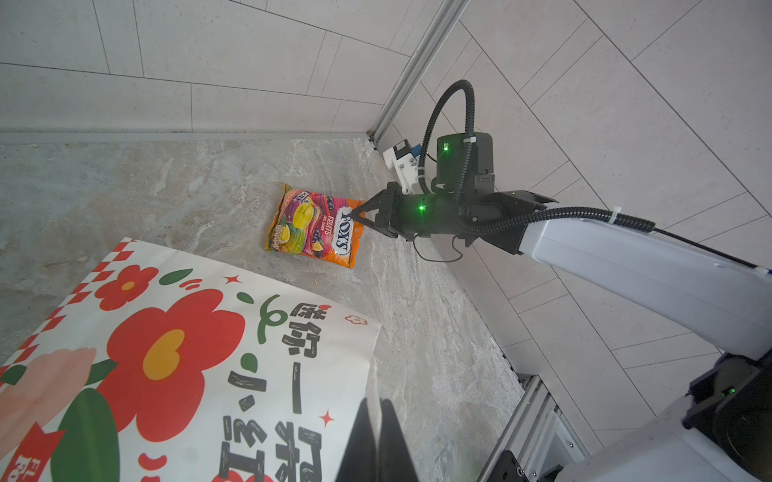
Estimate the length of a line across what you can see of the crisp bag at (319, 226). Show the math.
True size: about 16.3 cm
Opposite edges: (275, 217), (361, 236)
Apparent size = sqrt((361 - 275)^2 + (236 - 217)^2) = 88 px
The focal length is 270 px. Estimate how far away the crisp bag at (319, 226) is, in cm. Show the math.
Depth = focal length * true size / apparent size = 270 * 16.3 / 88 = 50.0 cm
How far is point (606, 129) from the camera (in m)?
0.464
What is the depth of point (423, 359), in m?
0.517
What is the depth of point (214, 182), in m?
0.459
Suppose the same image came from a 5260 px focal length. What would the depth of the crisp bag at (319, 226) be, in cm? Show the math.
Depth = focal length * true size / apparent size = 5260 * 16.3 / 88 = 974.3 cm
